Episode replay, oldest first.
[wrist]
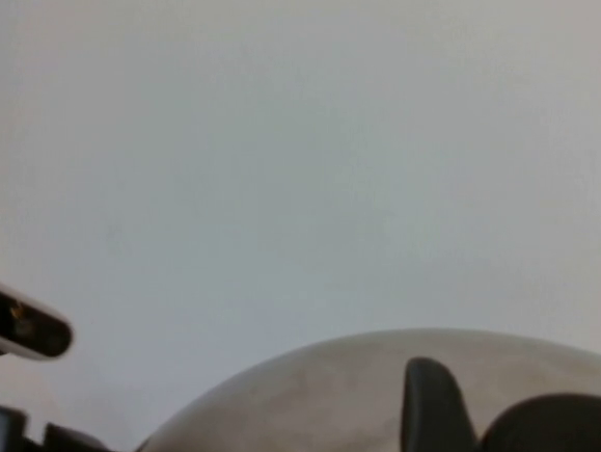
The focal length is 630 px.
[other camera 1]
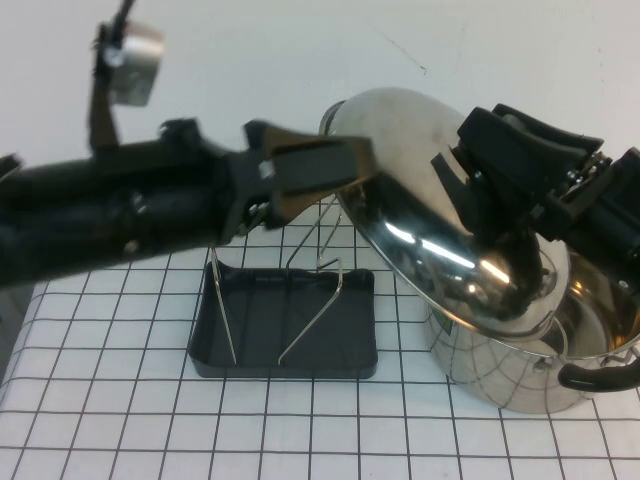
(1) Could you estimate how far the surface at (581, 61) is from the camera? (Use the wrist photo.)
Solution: 39.1 cm
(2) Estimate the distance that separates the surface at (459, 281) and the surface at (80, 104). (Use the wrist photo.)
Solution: 33.0 cm
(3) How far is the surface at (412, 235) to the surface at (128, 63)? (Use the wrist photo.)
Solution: 25.8 cm
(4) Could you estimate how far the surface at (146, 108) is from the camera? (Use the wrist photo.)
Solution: 50.2 cm
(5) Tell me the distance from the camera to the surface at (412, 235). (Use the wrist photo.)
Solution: 48.8 cm
